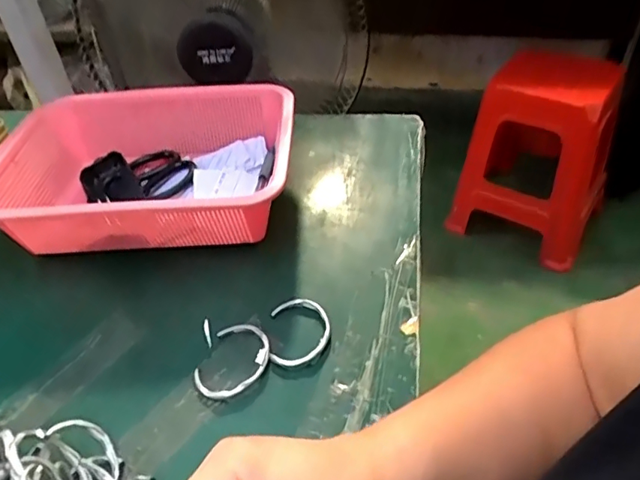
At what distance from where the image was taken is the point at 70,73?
733mm

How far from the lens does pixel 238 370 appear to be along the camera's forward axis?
0.417m

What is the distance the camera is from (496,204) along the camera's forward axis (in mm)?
1369

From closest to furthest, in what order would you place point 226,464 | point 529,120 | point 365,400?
point 226,464 < point 365,400 < point 529,120

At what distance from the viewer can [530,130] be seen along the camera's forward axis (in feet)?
4.139

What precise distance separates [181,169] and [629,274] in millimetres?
1232

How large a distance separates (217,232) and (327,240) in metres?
0.106

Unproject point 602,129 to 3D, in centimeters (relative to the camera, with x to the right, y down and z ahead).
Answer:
(83.0, -32.6, 149.2)

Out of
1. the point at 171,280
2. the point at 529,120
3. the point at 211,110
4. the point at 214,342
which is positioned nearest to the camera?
the point at 214,342

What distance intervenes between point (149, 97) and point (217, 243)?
0.683 feet

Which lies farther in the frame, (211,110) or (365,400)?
(211,110)

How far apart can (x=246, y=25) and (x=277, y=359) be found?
0.457 m

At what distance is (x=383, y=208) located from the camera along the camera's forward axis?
21.97 inches

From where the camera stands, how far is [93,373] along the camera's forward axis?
42.8cm

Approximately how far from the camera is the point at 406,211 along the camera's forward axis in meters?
0.547

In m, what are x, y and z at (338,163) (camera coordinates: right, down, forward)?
(0.022, -0.091, 0.610)

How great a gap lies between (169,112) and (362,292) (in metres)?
0.323

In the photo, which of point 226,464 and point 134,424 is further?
point 134,424

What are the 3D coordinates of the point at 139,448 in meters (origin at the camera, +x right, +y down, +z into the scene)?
(-0.131, 0.152, 0.381)

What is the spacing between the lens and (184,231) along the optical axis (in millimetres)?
502

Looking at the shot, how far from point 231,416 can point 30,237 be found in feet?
0.898

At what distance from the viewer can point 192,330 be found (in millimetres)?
457

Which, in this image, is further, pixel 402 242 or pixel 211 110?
pixel 211 110
